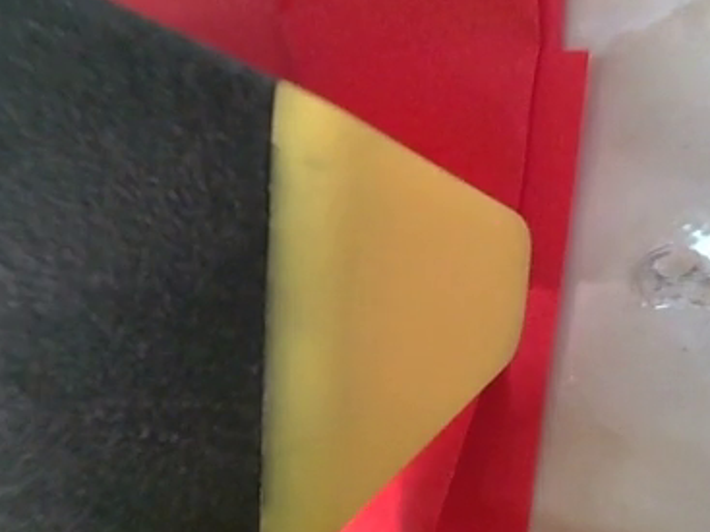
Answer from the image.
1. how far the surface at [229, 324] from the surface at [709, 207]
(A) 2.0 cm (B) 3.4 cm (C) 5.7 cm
C
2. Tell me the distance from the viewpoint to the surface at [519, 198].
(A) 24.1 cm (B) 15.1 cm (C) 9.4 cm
C
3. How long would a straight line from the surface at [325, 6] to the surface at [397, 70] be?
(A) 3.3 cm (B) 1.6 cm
B
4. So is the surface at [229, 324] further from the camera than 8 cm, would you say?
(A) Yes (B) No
B
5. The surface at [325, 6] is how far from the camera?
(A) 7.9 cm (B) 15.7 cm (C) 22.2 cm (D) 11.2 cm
D
